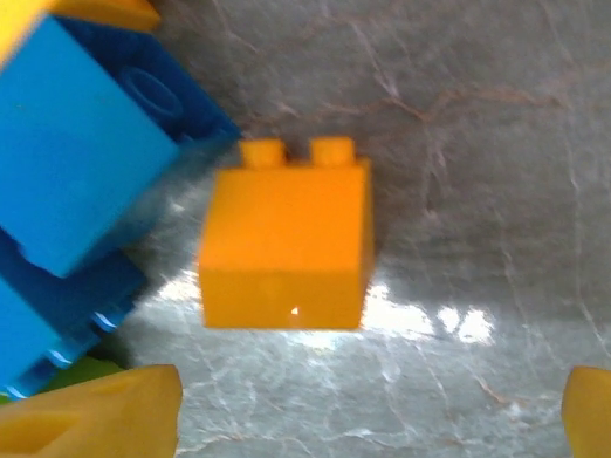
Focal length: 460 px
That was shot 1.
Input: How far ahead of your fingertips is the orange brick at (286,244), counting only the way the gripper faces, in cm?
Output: 0.8 cm
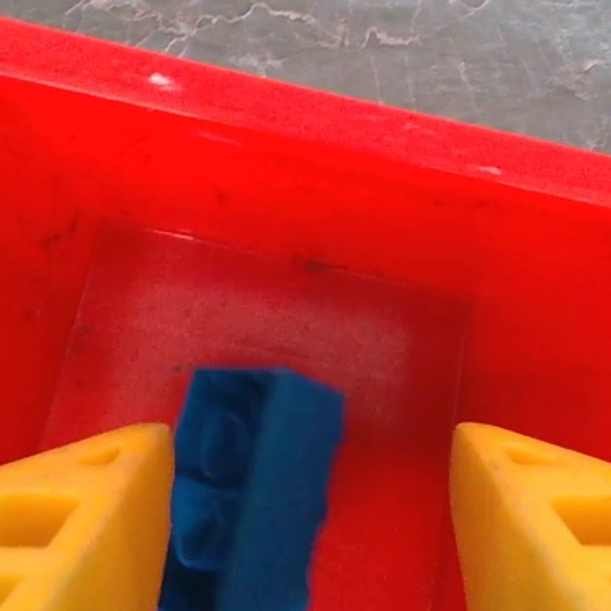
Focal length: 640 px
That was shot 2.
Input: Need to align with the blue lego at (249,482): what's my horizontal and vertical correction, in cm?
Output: 1.2 cm left and 2.5 cm down
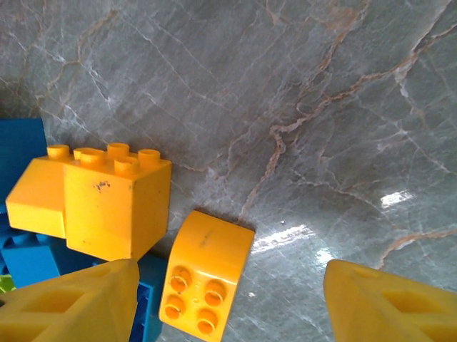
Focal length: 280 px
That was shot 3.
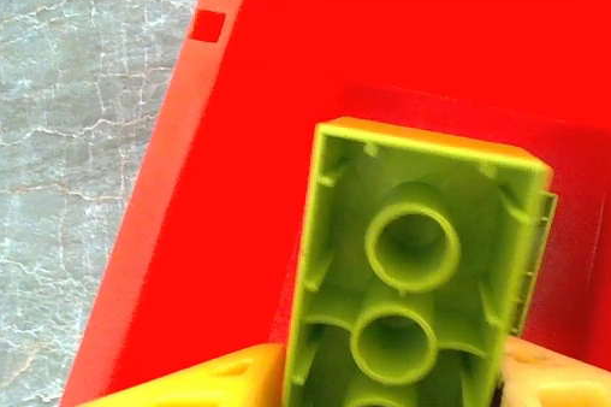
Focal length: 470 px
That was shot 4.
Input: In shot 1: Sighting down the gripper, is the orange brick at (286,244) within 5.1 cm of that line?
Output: Yes
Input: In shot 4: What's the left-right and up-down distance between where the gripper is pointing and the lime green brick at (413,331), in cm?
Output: 0.5 cm right and 1.8 cm up
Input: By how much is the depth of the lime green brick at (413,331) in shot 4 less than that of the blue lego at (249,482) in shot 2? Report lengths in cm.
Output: 4.5 cm
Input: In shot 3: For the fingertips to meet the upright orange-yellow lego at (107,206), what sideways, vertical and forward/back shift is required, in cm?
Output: 4.8 cm left, 1.2 cm up and 2.2 cm forward
